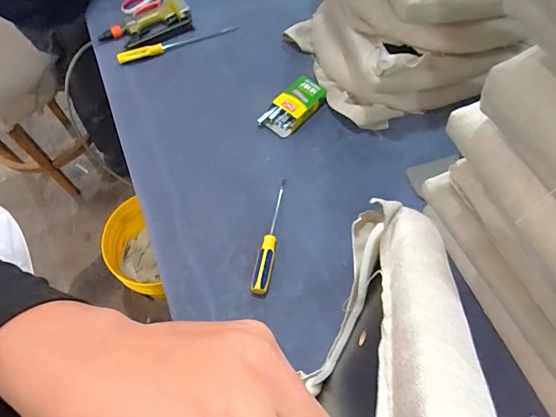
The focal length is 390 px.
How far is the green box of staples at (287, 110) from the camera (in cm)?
87.1
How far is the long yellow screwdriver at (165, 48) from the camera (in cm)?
98.3
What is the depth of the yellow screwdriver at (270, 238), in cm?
72.2
